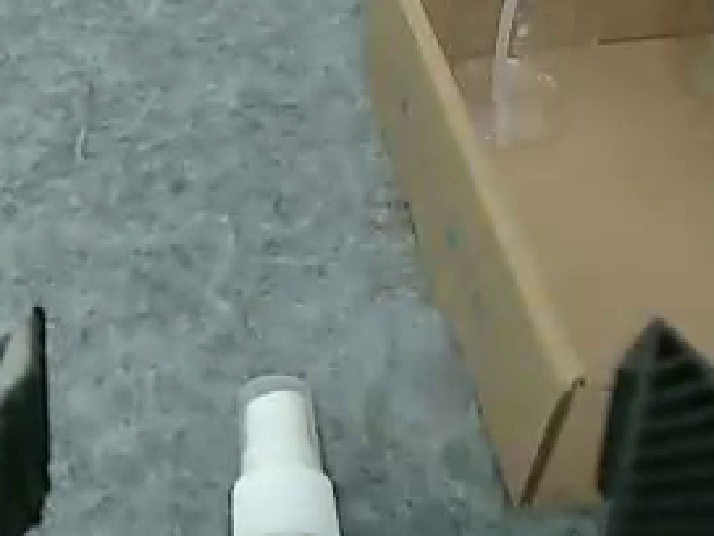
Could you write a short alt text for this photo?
A white bottle-like object with a clear cap lies on a mottled grey surface beside an open cardboard box, seen between two dark gripper fingers.
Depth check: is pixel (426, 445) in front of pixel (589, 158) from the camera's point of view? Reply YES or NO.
YES
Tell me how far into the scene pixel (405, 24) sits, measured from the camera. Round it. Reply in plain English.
Somewhere near 33 cm.
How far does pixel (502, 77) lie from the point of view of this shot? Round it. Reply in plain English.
I'd say 37 cm.
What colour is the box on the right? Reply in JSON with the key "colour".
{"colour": "brown"}
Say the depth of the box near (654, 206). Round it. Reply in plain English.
Its depth is about 37 cm.
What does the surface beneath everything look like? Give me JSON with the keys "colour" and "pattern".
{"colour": "grey", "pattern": "mottled"}
